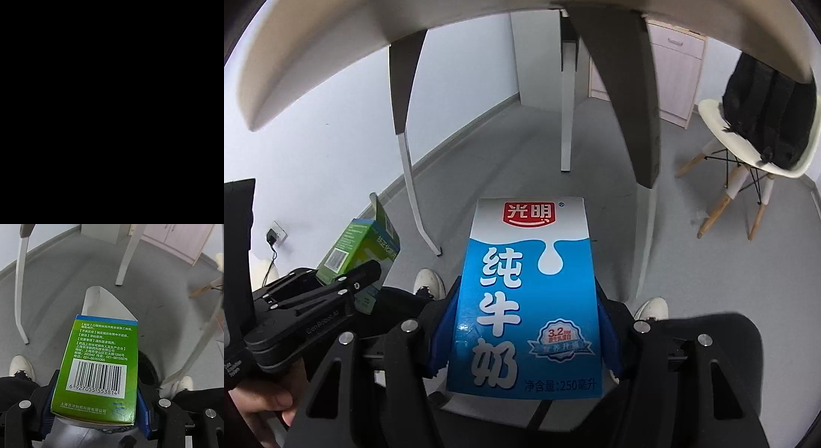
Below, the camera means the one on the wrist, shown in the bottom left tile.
1. Teleop here, how wide is the green medicine box seen at column 99, row 362 so I can set the jaws? Reply in plain English.
For the green medicine box seen at column 99, row 362, the width is 4.5 centimeters.
